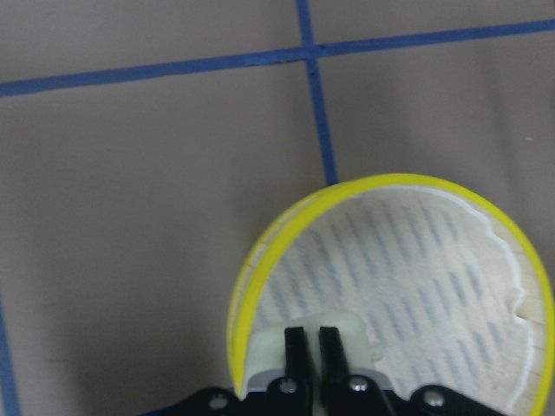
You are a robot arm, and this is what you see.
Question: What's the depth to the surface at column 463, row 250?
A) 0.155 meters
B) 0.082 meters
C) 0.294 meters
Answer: C)

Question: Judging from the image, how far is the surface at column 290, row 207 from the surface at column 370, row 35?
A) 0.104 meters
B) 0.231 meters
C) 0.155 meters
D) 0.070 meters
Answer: C)

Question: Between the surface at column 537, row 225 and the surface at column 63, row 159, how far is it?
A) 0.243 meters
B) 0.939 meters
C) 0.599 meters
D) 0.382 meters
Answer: D)

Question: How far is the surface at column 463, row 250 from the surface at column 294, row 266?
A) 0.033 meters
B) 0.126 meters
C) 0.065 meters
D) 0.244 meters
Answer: B)

